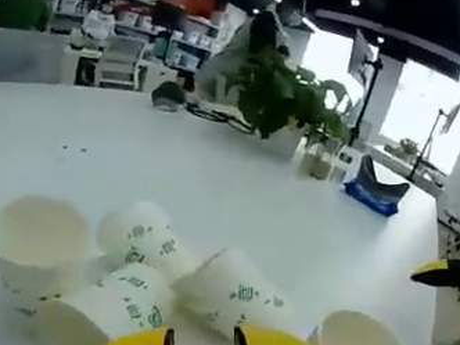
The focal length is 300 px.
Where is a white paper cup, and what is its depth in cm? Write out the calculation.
Pixel: (135, 233)
Edges: (123, 262), (171, 228)
Apparent size = sqrt((171 - 123)**2 + (262 - 228)**2) = 59 px
Real size ~ 4.9 cm
Distance from the camera = focal length * real size / apparent size = 300 * 4.9 / 59 = 24.9 cm
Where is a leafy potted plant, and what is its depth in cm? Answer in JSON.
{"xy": [280, 97], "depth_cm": 72.8}
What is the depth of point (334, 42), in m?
4.819
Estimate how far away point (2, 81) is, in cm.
81.5
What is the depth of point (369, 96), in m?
2.027
